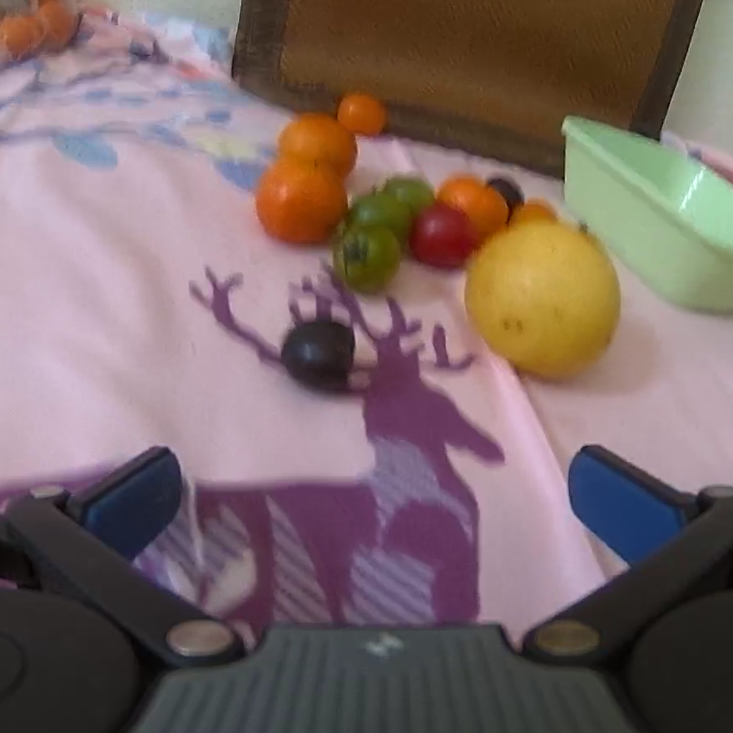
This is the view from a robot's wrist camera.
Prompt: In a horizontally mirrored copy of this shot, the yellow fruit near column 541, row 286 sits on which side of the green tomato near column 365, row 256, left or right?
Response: left

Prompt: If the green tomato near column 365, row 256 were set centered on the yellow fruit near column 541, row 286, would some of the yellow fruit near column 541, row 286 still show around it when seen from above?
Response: yes

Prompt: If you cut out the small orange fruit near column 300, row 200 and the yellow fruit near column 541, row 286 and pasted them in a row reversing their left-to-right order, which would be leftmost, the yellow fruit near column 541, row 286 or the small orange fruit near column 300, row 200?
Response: the yellow fruit

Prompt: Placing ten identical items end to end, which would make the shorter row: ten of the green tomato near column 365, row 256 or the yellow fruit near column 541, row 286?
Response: the green tomato

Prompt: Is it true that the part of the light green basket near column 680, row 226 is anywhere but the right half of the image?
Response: no

